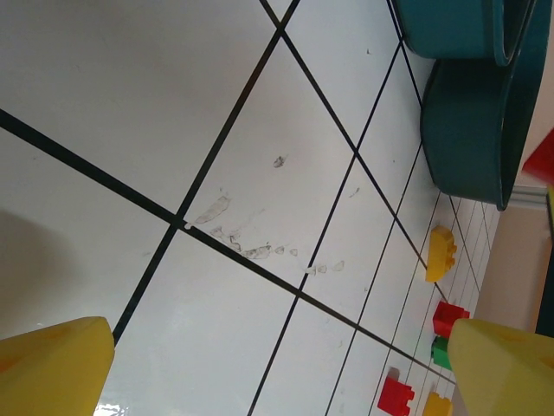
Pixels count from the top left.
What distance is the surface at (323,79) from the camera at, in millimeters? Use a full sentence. Relative to the camera, the surface at (323,79) sits at a depth of 188 mm.
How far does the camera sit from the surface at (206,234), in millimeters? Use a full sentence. In this image, the depth of the surface at (206,234) is roughly 144 mm.
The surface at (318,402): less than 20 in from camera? yes
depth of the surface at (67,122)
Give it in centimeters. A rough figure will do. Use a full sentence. The surface at (67,122) appears at a camera distance of 10 cm.
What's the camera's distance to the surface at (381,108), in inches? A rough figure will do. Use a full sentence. From the lens, the surface at (381,108) is about 10 in away.
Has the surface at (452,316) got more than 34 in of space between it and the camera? no
